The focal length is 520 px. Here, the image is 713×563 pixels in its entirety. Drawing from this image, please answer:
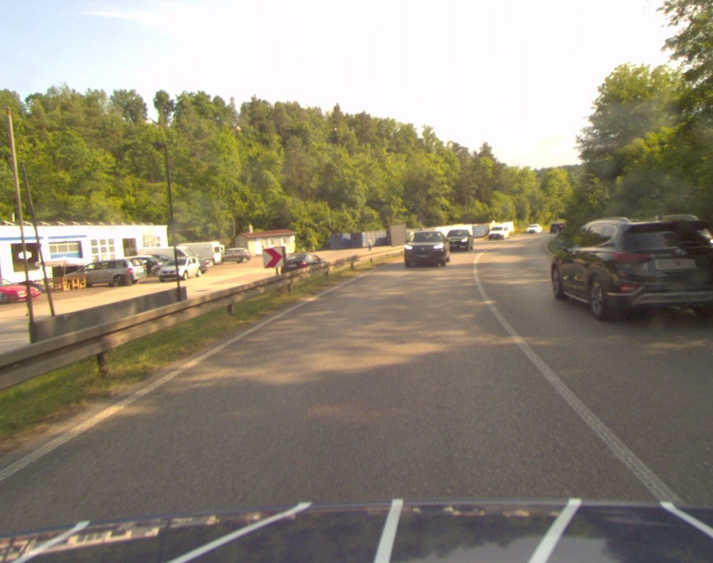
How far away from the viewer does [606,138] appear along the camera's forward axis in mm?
36168

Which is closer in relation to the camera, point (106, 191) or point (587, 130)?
point (587, 130)

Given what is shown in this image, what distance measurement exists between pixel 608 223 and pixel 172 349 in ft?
70.0

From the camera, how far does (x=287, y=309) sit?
12.2m

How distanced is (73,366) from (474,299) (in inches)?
358

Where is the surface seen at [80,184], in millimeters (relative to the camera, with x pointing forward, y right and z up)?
(80284, -40214, 14640)

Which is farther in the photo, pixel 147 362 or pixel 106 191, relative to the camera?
pixel 106 191

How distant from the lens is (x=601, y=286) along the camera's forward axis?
26.1 ft

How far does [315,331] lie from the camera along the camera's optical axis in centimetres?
937

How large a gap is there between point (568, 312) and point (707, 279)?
4.44 meters

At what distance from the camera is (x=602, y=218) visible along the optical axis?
29085 mm

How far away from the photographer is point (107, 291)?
32.8m

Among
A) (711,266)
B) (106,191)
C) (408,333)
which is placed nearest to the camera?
(711,266)

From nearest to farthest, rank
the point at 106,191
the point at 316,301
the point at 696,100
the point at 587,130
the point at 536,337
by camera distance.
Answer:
the point at 536,337 < the point at 316,301 < the point at 696,100 < the point at 587,130 < the point at 106,191

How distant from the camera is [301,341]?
861 cm

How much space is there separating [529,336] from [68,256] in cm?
4037

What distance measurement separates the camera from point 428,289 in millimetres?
15066

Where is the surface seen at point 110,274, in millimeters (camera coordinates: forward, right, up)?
(35848, -15814, 620)

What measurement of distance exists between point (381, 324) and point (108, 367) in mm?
4788

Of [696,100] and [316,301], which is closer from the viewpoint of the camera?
[316,301]

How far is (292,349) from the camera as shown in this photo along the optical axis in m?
8.06

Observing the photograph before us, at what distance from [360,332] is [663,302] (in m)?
4.84

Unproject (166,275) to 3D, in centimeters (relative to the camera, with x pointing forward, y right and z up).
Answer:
(3593, -1228, 50)
